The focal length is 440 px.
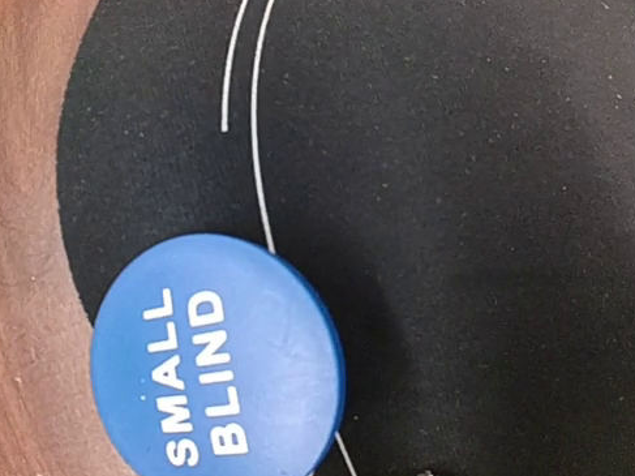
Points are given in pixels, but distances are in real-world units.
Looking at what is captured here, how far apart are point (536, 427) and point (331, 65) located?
0.10 m

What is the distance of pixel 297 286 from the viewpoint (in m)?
0.07

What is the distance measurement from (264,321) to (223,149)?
0.05 m

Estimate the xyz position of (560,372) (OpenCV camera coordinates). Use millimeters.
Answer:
(58, 32, 91)

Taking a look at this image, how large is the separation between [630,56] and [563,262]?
7.5cm

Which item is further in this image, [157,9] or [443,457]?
[157,9]

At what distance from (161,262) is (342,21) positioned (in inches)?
3.10

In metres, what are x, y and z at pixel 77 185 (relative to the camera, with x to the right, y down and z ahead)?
(-0.063, -0.014, 0.104)

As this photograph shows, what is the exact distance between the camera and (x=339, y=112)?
0.343ft

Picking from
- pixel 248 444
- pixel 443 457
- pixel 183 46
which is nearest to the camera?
pixel 248 444

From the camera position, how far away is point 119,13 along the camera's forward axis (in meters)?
0.11

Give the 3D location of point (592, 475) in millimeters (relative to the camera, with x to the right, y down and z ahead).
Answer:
(70, 60, 86)

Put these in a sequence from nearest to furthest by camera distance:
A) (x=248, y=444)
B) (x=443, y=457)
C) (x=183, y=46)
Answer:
1. (x=248, y=444)
2. (x=443, y=457)
3. (x=183, y=46)

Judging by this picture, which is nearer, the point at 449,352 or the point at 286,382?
the point at 286,382

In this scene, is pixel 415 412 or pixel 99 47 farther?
pixel 99 47

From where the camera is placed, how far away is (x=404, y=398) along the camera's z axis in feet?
0.30

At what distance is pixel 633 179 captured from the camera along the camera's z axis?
99mm

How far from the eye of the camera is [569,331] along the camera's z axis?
0.09 meters

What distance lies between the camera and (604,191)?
0.10m

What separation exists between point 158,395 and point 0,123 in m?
0.10

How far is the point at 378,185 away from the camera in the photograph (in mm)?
101

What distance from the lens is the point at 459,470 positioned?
8.8cm

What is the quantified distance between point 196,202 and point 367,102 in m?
0.05
